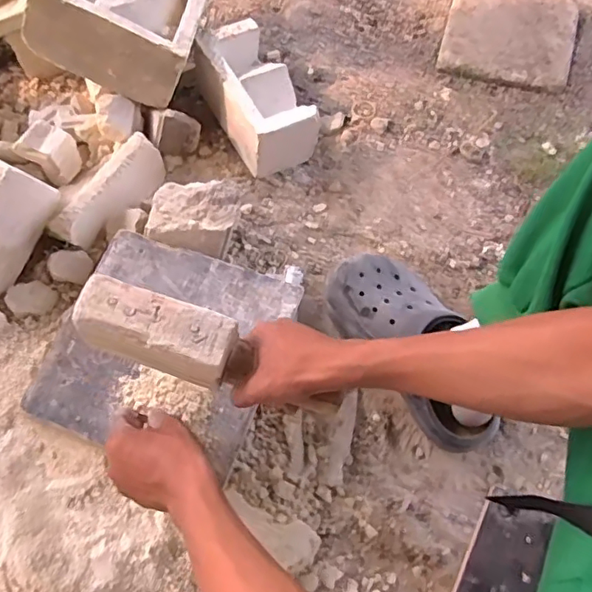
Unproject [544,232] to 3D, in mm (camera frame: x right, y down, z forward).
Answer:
(215, -55, 489)

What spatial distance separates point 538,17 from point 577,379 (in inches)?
29.51

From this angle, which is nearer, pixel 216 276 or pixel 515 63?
pixel 216 276

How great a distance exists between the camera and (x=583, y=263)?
1.475ft

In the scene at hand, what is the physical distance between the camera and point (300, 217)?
2.672 ft

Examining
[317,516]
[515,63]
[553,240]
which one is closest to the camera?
[553,240]

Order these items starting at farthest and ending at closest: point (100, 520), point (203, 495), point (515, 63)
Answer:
point (515, 63), point (100, 520), point (203, 495)

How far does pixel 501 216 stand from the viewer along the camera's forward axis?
0.815 meters

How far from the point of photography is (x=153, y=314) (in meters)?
0.488

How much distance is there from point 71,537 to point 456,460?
436 mm

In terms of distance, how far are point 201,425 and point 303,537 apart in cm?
16.2

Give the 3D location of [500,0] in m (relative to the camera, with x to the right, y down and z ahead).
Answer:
(0.330, -0.476, 0.909)

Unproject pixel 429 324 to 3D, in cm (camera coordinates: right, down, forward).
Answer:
(15.0, 3.2, 63.7)

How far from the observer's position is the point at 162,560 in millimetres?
565

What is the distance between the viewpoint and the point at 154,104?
80.4cm

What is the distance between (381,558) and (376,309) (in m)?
0.280

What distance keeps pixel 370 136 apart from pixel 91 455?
1.926 ft

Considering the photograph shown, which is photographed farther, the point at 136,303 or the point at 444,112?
the point at 444,112

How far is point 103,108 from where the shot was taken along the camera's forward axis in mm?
771

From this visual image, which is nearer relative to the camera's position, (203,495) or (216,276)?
(203,495)

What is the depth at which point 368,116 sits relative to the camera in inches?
34.24

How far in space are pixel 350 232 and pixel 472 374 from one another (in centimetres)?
42.4

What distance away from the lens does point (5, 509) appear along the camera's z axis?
1.826 ft
